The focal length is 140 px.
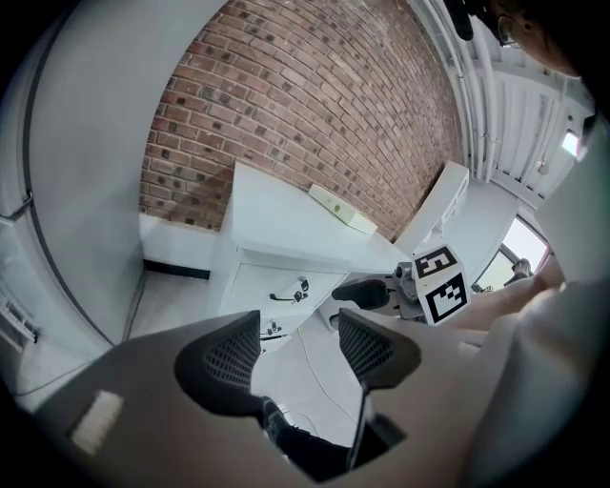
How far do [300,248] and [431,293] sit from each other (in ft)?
0.563

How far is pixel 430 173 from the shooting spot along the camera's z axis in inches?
46.71

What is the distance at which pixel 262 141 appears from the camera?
0.568m

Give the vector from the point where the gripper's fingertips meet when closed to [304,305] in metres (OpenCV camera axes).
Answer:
(-0.001, 0.152, 0.322)

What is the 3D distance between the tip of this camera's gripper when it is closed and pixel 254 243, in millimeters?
93

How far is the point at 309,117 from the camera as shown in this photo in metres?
0.569

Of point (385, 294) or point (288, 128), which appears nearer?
point (385, 294)

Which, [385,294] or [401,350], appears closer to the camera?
[401,350]

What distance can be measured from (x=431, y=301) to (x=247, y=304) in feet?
1.151

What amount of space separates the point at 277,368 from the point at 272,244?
32.21 inches

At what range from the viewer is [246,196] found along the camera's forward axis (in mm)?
262

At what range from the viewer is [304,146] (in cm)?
65.2

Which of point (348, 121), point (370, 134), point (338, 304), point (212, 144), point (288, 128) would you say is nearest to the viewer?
point (212, 144)

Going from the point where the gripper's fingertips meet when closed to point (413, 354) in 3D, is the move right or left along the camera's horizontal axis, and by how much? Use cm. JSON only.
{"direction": "right", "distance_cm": 3.2}

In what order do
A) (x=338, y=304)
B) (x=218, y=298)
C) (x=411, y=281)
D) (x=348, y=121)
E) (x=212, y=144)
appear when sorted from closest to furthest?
(x=411, y=281), (x=218, y=298), (x=212, y=144), (x=348, y=121), (x=338, y=304)

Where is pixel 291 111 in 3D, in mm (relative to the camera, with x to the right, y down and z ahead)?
(-51, -591, 526)

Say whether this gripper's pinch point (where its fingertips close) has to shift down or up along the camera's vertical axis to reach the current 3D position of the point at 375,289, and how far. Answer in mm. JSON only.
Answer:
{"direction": "down", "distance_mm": 28}

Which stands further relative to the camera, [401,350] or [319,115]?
[319,115]

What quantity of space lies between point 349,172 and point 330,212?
0.417 meters

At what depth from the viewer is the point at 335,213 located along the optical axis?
59.3 cm

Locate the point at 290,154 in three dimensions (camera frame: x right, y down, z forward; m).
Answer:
(-0.060, -0.431, 0.655)

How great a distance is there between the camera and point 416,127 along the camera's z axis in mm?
786

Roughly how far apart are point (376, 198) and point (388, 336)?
1241 mm

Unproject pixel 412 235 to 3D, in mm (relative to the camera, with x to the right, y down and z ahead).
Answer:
(1266, -58, 1420)

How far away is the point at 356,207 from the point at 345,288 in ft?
3.114

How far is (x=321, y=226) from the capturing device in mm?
368

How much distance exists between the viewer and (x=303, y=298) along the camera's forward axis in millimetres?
397
